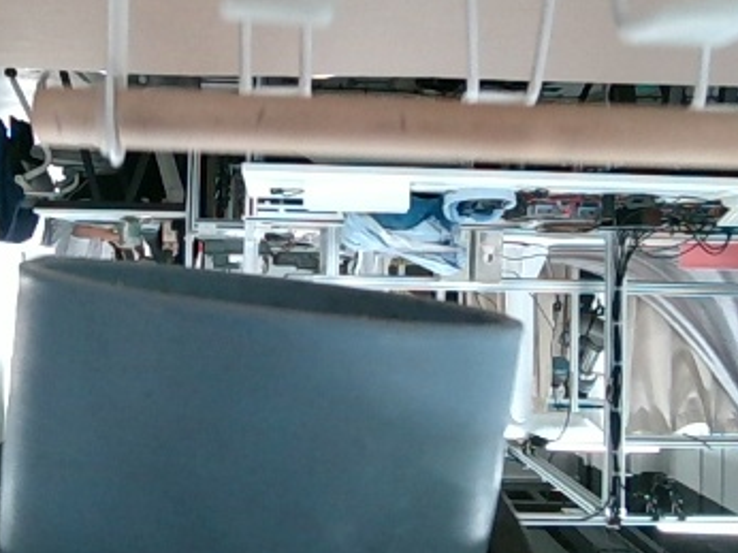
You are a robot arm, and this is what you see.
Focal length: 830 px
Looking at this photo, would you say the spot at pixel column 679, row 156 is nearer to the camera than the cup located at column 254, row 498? No.
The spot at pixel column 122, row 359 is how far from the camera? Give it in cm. Approximately 10.0 cm.
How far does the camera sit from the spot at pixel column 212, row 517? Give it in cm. That's 10.2 cm.
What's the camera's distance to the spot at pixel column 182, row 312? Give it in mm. Estimated at 98 mm.
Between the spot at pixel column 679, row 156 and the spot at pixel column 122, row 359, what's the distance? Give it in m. It comes to 0.147 m.
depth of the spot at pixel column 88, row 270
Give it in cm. Depth: 11.9 cm.
